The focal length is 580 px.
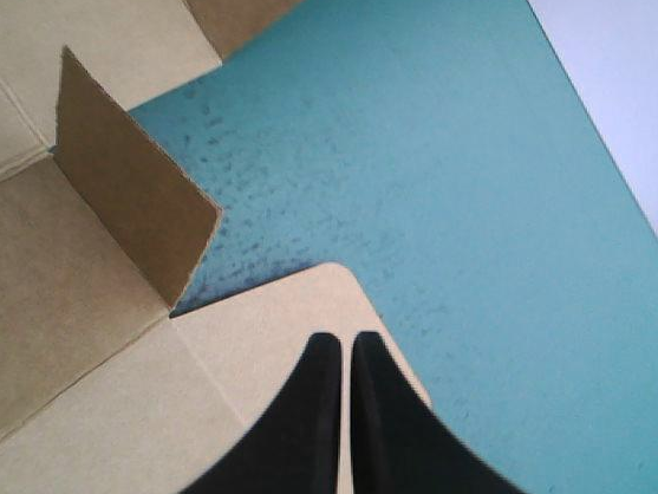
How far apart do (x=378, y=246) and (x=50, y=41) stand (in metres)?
0.211

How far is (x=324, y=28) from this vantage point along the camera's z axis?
14.40 inches

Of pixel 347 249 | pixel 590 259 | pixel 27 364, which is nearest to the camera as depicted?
pixel 27 364

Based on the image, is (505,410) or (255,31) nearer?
(255,31)

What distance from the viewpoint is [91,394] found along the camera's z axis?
0.904 feet

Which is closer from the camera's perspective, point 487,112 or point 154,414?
point 154,414

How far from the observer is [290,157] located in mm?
345

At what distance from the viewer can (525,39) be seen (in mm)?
452

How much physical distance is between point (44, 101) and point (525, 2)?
0.362 meters

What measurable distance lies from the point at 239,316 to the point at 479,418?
177 millimetres

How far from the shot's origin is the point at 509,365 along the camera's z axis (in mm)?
402

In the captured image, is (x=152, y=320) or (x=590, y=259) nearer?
(x=152, y=320)

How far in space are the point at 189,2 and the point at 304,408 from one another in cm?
28.9

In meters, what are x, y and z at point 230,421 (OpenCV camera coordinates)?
(-0.050, 0.089, 0.305)

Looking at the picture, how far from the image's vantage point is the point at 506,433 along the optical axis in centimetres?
39.3

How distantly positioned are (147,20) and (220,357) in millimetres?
182

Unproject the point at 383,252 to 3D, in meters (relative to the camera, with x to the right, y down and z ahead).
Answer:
(0.034, 0.003, 0.367)

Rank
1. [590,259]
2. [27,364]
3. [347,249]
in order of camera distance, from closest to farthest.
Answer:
[27,364]
[347,249]
[590,259]

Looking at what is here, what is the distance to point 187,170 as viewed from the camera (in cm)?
31.5

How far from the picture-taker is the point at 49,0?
287 mm

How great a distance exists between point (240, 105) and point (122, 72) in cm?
6.5

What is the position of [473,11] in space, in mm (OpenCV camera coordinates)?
(108, -177, 431)

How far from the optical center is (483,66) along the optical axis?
16.85 inches
